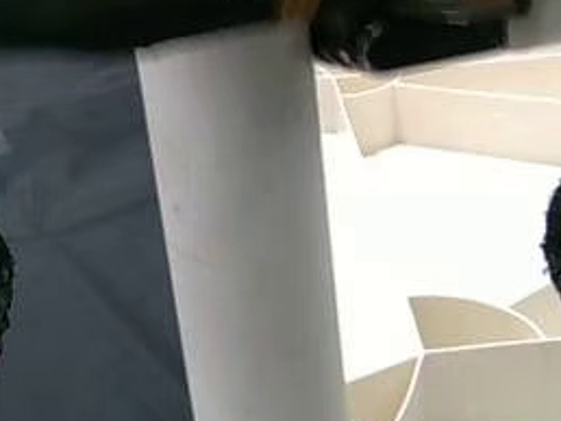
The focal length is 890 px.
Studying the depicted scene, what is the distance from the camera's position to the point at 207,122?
175 mm

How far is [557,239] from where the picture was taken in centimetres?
10.0

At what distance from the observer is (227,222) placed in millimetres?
186

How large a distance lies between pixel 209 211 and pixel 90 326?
17.6 cm

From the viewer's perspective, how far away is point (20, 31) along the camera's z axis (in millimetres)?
123

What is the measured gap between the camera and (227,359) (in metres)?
0.20

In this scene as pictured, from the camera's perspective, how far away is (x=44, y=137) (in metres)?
0.51

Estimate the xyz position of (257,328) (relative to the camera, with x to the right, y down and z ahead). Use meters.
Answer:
(-0.005, 0.025, 0.197)

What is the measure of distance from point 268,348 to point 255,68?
65 mm

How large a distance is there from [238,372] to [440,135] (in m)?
0.28

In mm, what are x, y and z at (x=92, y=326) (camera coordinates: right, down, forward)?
(-73, 44, 345)

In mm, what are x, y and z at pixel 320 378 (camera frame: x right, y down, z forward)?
(9, 38, 208)

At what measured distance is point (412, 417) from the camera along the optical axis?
251 millimetres

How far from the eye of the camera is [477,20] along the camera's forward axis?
0.496ft

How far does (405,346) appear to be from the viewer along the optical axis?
0.858ft
